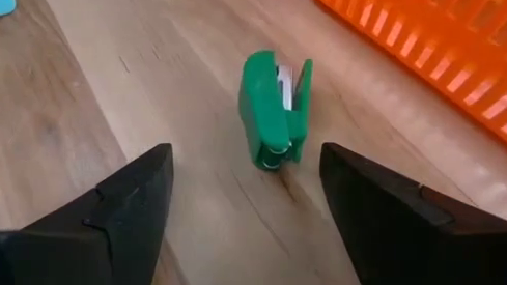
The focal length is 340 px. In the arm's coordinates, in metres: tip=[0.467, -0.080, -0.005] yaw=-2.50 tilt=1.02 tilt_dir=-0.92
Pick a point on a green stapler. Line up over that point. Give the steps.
Green stapler: at (275, 109)
Spot straight below the gripper: (251, 155)
Offset right in the picture ~ 0.007 m
Offset up in the picture ~ 0.011 m
Picture right, in the arm's axes = (cos(yaw), sin(yaw)) = (cos(-2.50), sin(-2.50)) = (-0.801, -0.598)
Picture up, in the arm's axes = (-sin(yaw), cos(yaw)) = (0.598, -0.801)
Move = offset right * picture right + offset up * picture up = 0.007 * (-0.801, -0.598) + 0.011 * (0.598, -0.801) = (0.001, -0.013) m
Target = tip + move = (0.467, -0.080) + (0.001, -0.013) = (0.468, -0.093) m
Distance to move = sqrt(0.001**2 + (-0.013)**2) = 0.013 m
Lined up already (within 0.02 m)? 0.013 < 0.02, so yes
